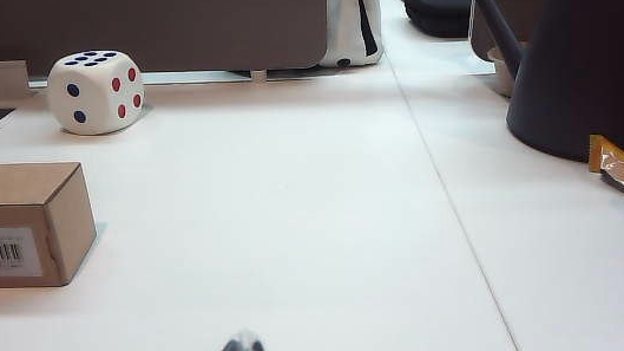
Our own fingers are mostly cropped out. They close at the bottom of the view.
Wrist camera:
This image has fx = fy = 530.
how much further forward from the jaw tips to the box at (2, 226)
That'd be 0.209 meters.
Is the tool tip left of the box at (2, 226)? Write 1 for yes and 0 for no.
0
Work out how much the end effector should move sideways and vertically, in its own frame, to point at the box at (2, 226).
Move 0.191 meters left and 0.160 meters down.
